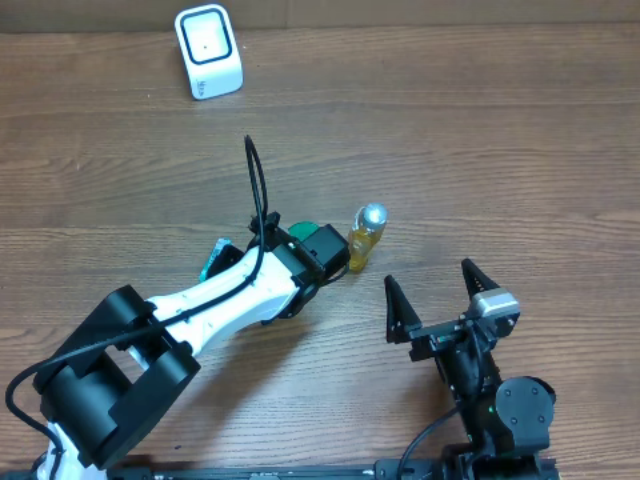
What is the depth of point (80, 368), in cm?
47.5
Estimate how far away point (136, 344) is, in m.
0.503
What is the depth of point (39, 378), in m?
0.487
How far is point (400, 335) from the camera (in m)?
0.691
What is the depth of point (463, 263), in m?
0.755
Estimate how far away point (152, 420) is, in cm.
47.2
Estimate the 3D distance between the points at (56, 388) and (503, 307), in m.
0.506
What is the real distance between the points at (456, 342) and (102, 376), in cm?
40.2
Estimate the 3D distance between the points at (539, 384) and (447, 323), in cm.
11.7
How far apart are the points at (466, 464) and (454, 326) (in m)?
0.147
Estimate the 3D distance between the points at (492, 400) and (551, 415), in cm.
5.4
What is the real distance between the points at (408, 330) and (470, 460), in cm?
14.9
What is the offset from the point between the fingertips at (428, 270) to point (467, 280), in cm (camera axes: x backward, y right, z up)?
-0.9, 5.1, -1.4
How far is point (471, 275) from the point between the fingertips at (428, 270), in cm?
5.5
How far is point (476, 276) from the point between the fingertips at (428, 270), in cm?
5.6
